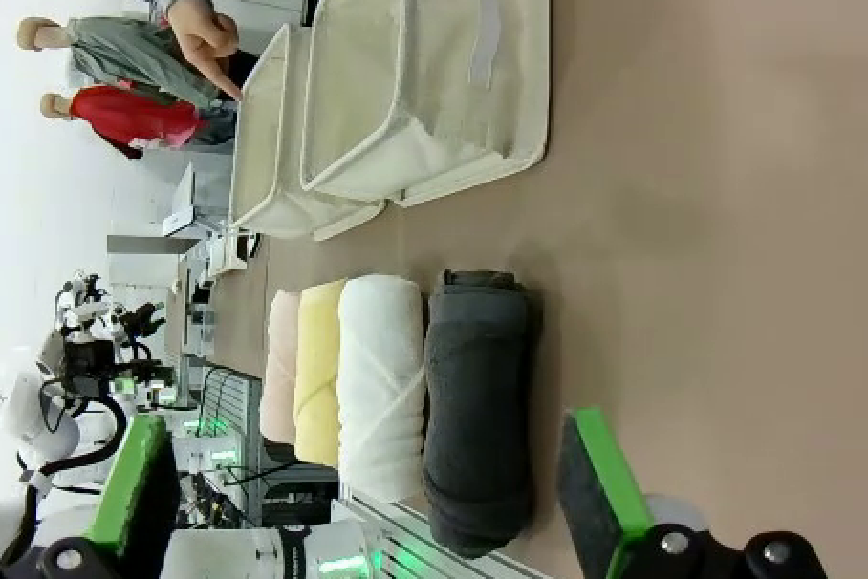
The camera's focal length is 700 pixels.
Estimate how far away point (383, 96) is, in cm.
76.2
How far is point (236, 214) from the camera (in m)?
1.014
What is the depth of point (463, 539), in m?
0.474
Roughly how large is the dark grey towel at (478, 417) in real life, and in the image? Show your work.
Actual size ≈ 21.2 cm
Endpoints: (478, 272), (478, 555)
Size in pixels = 555 − 272 = 283 px
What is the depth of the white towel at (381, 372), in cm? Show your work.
Actual size ≈ 21.3 cm
Endpoints: (381, 276), (381, 499)
Size in pixels = 499 − 276 = 223 px
Distance from the camera = focal length × actual size ÷ size in pixels = 700 × 21.3 ÷ 223 = 66.9 cm
